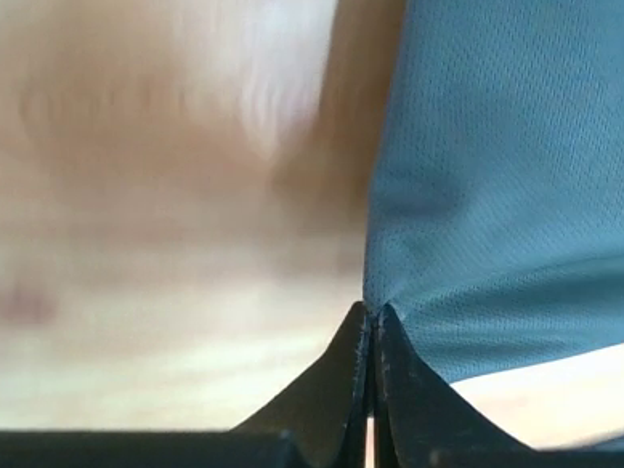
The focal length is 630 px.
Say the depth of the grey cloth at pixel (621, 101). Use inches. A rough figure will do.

7 inches

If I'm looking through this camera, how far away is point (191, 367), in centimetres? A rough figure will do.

18 centimetres

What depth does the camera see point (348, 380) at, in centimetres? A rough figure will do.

9 centimetres

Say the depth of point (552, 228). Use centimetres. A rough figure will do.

18 centimetres

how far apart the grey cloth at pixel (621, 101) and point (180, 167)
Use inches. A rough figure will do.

5 inches

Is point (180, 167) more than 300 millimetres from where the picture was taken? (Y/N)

N

